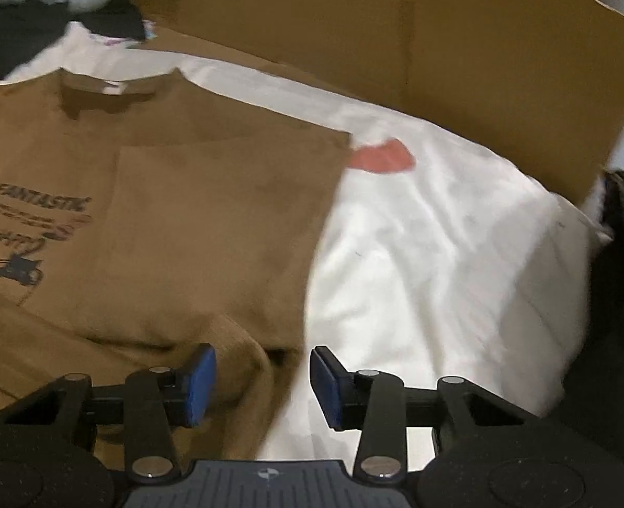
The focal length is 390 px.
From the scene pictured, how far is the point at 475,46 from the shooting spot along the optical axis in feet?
1.04

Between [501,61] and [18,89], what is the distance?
575mm

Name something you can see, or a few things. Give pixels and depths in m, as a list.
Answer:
- sheet (431, 273): 0.252 m
- cardboard wall (379, 48): 0.402 m

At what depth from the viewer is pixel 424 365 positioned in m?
0.20

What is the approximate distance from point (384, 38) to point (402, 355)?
0.35 m

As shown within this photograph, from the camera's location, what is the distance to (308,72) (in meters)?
0.50

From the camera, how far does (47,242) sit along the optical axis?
23.1cm

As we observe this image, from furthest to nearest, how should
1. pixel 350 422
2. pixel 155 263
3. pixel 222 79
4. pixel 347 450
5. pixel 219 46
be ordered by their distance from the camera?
pixel 219 46 → pixel 222 79 → pixel 155 263 → pixel 347 450 → pixel 350 422

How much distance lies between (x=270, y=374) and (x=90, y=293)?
124 mm

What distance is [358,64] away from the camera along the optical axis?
0.44 meters

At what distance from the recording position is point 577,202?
13.11 inches

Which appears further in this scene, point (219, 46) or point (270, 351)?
point (219, 46)

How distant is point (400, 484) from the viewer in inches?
2.10

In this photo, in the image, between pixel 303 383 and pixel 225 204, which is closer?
pixel 303 383

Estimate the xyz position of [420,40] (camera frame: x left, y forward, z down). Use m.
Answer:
(-0.122, 0.357, -0.226)

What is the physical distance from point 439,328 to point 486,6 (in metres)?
0.29

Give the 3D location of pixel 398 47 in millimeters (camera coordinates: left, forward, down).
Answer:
(-103, 384, -230)

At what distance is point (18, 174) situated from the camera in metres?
0.28
